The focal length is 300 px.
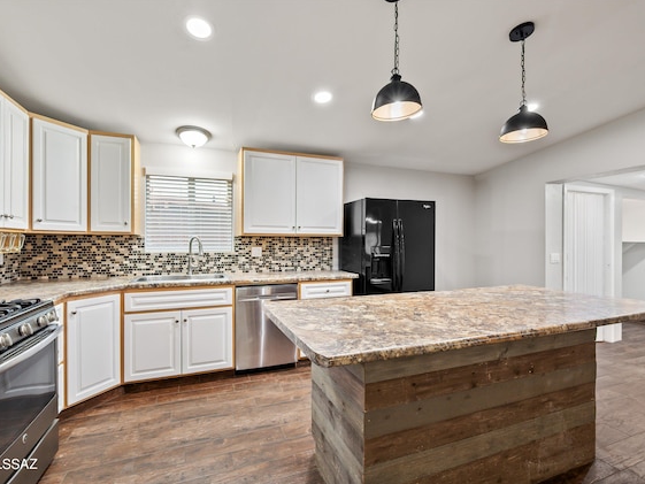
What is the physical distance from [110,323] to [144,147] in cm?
186

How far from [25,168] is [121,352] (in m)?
1.60

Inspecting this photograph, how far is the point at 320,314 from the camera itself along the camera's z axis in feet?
4.81

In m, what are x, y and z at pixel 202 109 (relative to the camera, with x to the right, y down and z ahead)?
(-1.06, -1.17, 2.60)

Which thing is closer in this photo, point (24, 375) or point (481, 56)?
point (24, 375)

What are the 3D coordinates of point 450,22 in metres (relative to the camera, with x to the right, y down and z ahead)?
(0.80, -1.39, 1.96)

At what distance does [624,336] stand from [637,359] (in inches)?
43.3

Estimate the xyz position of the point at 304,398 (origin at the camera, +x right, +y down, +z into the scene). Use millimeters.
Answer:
(-162, 1291, 2488)

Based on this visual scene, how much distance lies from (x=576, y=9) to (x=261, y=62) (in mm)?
2069

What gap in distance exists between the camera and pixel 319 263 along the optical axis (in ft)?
12.7

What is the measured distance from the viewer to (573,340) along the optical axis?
169 centimetres

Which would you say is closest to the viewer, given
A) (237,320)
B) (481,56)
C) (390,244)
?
(481,56)

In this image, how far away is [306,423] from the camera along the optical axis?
2140mm

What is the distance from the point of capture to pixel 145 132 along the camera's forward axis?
9.53 ft

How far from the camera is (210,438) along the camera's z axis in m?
1.94

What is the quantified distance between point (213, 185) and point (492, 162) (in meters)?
3.80

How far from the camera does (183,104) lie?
2.49 meters

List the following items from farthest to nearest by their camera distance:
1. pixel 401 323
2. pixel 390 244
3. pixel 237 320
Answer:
1. pixel 390 244
2. pixel 237 320
3. pixel 401 323

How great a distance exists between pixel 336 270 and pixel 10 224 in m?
3.06

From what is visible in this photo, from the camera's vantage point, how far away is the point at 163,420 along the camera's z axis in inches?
83.9

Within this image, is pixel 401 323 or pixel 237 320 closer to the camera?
pixel 401 323

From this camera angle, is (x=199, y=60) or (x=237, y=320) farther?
(x=237, y=320)

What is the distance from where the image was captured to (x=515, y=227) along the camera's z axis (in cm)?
430
